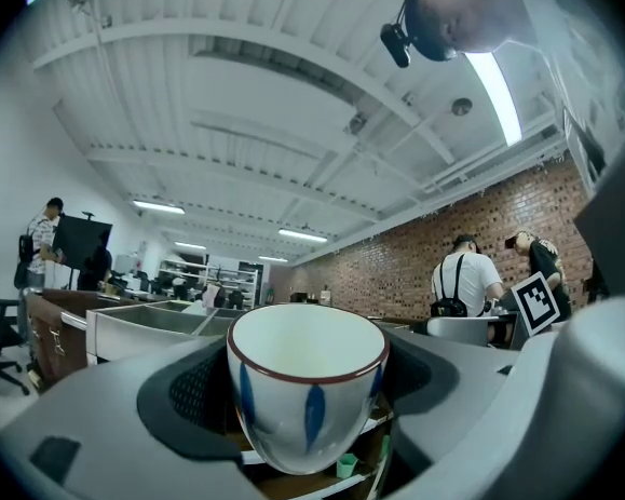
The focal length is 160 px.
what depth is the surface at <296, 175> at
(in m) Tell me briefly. Depth: 2.48m.
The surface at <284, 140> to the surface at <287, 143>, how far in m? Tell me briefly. Somewhere around 0.04m.
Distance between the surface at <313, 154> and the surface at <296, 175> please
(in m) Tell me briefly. About 0.81m, straight-line.
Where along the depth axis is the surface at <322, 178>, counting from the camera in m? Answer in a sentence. The camera is 2.53m from the surface at <322, 178>.
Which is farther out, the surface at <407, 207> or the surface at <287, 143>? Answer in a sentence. The farther one is the surface at <407, 207>.
